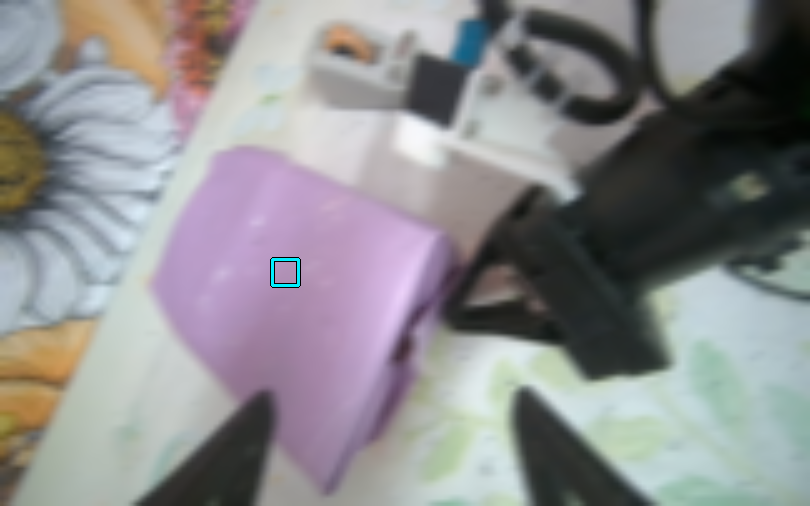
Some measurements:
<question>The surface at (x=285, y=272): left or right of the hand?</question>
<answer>Left</answer>
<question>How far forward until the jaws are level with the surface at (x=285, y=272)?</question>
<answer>Approximately 9.1 cm</answer>
